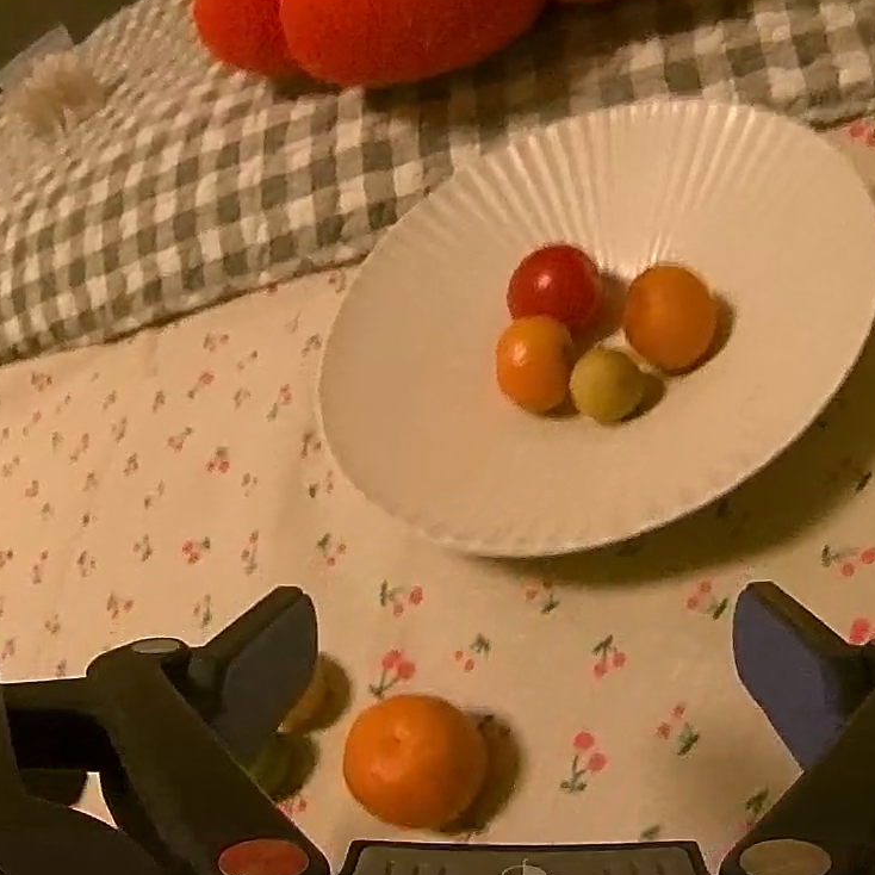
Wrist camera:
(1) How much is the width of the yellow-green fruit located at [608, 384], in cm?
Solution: 2.5
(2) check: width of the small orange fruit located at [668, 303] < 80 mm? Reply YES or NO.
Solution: YES
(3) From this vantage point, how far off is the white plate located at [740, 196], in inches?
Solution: 12.9
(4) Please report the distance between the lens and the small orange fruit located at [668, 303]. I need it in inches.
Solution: 11.7
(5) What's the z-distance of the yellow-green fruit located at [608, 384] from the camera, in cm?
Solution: 29.7
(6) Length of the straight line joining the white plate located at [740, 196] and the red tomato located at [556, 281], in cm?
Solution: 7.9
